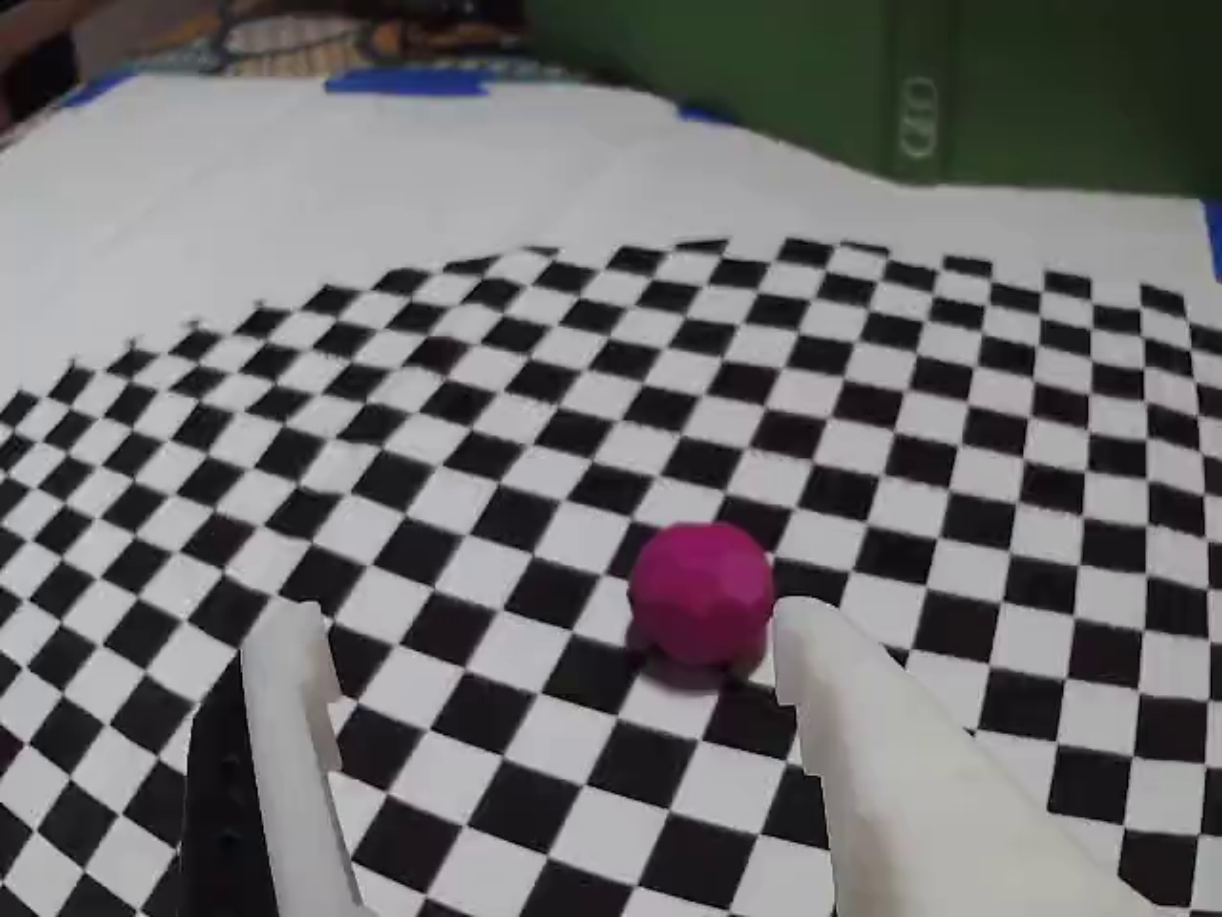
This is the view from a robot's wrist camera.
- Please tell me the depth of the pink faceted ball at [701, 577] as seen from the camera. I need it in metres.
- 0.227 metres
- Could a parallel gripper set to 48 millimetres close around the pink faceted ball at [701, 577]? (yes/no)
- yes
